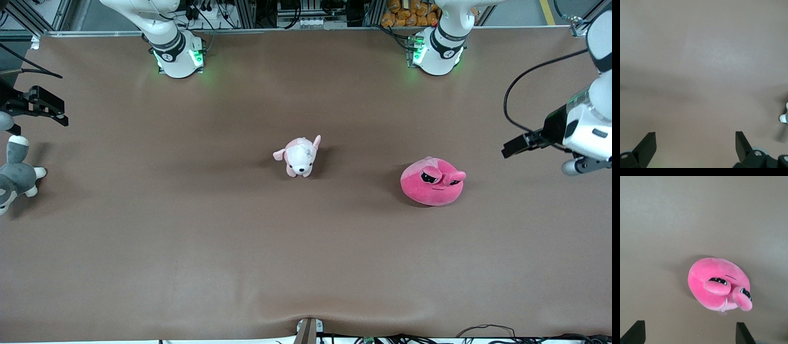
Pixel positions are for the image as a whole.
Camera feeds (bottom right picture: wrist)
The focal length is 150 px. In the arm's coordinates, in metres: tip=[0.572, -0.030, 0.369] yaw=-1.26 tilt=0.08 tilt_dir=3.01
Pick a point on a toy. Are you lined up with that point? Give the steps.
Toy: at (719, 284)
Spot straight below the gripper: (699, 283)
Gap right in the image ≈ 0.045 m
Gap up in the image ≈ 0.011 m
Image right, in the arm's axes = (cos(yaw), sin(yaw)) = (cos(-1.26), sin(-1.26)) = (0.306, -0.952)
Image up, in the arm's axes = (-sin(yaw), cos(yaw)) = (0.952, 0.306)
Move = gap right × image right + gap up × image up = 0.045 × (0.306, -0.952) + 0.011 × (0.952, 0.306) = (0.024, -0.039) m
New position = tip + move = (0.572, -0.030) + (0.024, -0.039) = (0.596, -0.069) m
Length of the move = √(0.024² + (-0.039)²) = 0.046 m
Lined up (within 0.02 m)? 0.046 ≥ 0.02, so no
